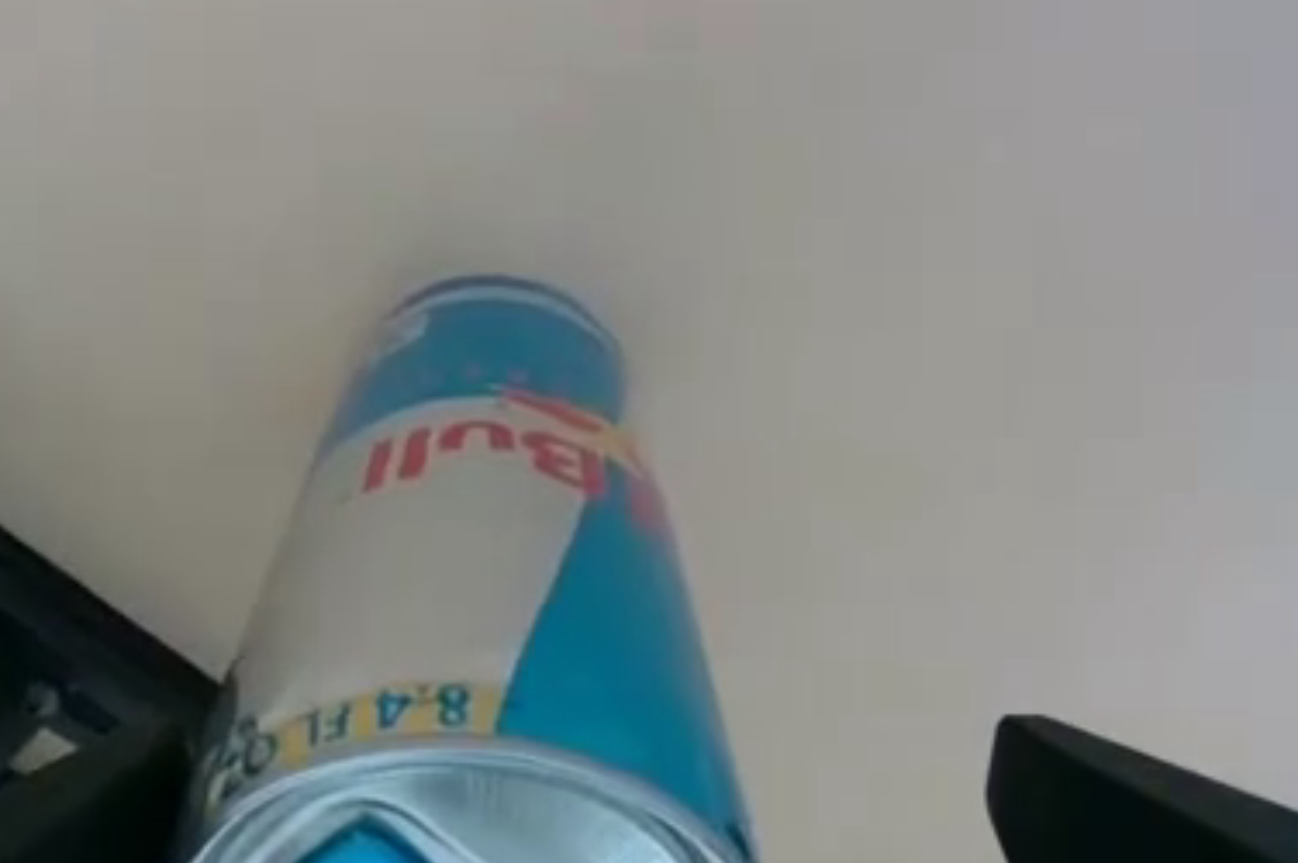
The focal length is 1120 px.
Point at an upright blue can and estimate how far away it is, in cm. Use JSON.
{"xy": [478, 844], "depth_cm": 9.9}
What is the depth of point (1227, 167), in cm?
21.3
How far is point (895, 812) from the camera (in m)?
0.31
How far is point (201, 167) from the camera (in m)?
0.22
